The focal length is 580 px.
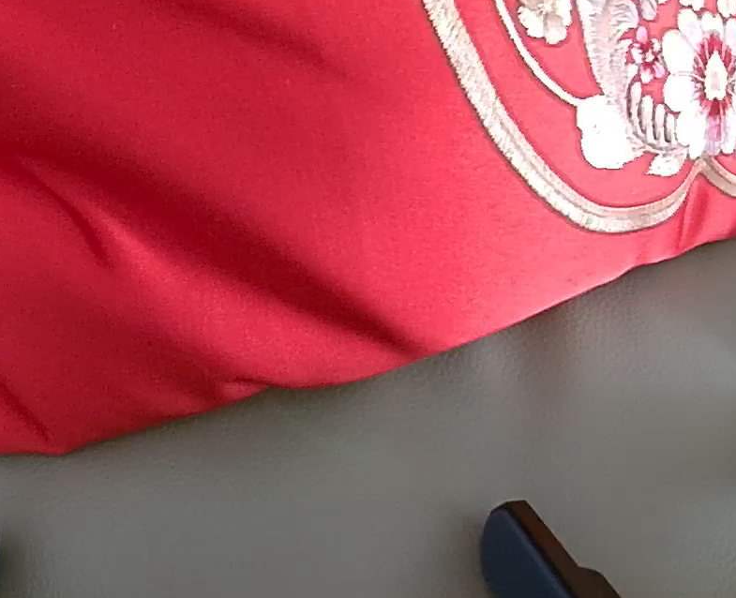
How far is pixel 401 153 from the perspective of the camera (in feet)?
0.305

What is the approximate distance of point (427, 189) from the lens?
0.097 meters

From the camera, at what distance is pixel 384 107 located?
3.52 inches

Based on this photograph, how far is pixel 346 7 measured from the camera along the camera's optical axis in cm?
8.0

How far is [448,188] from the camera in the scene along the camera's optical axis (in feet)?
0.326

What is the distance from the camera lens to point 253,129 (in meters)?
0.086

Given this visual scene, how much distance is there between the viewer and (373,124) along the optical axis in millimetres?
90

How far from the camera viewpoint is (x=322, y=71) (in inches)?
3.33

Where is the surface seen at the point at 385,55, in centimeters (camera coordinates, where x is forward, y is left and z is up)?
(8.6, -0.4, 3.8)

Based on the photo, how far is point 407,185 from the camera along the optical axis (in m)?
0.096
